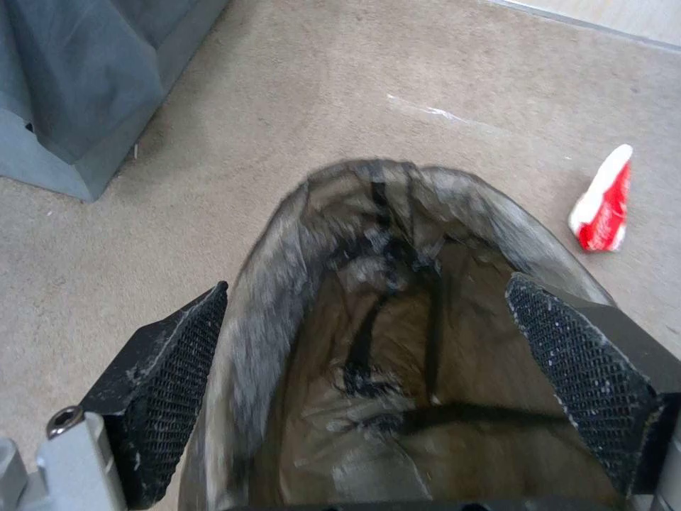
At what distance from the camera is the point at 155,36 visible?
484 millimetres

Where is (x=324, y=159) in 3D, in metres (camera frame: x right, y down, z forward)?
(-0.025, -0.131, 0.609)

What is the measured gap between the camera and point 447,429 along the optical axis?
1.218 ft

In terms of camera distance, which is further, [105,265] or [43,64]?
[105,265]

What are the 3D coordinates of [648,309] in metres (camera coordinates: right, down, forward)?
(0.477, 0.058, 0.526)

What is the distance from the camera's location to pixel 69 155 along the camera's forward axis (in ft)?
1.427

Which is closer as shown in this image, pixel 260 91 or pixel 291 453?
pixel 291 453

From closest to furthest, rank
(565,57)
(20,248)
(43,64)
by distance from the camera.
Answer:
1. (43,64)
2. (20,248)
3. (565,57)

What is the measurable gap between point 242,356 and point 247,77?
0.601m

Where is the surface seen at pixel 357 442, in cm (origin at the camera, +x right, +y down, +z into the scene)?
(2.0, 14.9, 37.4)

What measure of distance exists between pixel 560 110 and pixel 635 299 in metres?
0.330

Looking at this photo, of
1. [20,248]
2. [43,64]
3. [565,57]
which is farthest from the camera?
[565,57]

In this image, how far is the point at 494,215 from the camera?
240 mm

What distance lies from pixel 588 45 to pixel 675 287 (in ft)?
1.675

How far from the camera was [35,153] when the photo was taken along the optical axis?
1.529 ft

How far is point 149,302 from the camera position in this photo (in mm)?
480

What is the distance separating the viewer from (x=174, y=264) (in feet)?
1.664

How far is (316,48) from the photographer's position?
73.7 cm

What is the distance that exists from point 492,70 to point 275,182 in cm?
51.6

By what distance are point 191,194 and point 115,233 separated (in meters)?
0.117

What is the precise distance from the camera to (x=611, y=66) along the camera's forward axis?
2.608ft

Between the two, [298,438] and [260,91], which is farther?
[260,91]

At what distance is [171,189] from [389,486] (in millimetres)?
463
